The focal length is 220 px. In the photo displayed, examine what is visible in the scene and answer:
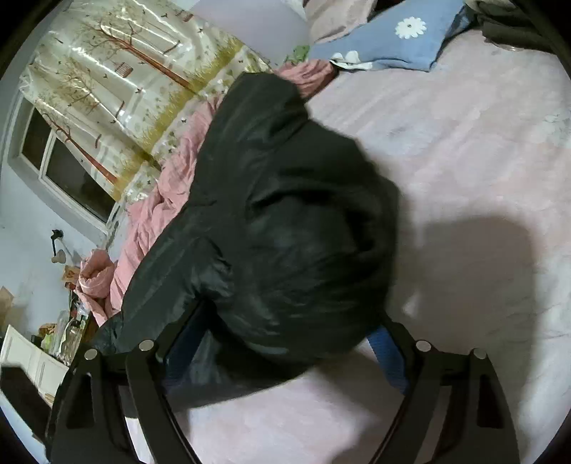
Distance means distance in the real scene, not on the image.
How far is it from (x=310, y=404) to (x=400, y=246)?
10.7 cm

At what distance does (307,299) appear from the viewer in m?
0.09

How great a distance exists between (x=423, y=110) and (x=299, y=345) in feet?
0.79

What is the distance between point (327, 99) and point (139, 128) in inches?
43.06

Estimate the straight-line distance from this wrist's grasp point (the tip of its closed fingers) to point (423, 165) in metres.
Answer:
0.14

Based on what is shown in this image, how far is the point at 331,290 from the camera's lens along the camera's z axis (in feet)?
0.28

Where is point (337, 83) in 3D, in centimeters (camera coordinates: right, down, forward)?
(11.9, -35.1, 38.9)

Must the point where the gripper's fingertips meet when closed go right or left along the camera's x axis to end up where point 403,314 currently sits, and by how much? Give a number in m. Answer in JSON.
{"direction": "right", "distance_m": 0.059}

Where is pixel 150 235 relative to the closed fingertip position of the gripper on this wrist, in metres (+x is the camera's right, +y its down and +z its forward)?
(-0.464, -0.054, 0.522)

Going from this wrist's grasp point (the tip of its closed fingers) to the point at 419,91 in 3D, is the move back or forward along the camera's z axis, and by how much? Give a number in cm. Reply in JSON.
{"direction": "forward", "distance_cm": 5.3}

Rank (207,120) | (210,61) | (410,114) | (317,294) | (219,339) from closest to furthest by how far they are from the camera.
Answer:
(317,294) → (219,339) → (410,114) → (207,120) → (210,61)

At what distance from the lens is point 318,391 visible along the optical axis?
0.10m

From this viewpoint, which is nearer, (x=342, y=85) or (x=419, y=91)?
(x=419, y=91)

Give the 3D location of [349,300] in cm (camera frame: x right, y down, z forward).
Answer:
(2.7, 2.5, 8.7)

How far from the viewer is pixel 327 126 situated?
0.990 feet

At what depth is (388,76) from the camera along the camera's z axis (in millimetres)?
254

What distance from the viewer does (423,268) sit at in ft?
0.33

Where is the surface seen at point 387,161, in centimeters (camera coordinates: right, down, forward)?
(9.0, -7.0, 17.0)

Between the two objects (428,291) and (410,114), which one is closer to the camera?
(428,291)

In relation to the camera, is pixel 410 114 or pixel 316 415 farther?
pixel 410 114

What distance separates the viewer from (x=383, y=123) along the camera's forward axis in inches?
7.99

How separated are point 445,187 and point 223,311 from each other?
155mm

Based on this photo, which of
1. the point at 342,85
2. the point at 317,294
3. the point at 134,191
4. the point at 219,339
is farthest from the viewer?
the point at 134,191

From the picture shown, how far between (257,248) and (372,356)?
8.1cm

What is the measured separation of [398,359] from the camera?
65mm

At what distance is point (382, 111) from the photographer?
8.51 inches

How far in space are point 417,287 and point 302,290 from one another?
0.06 m
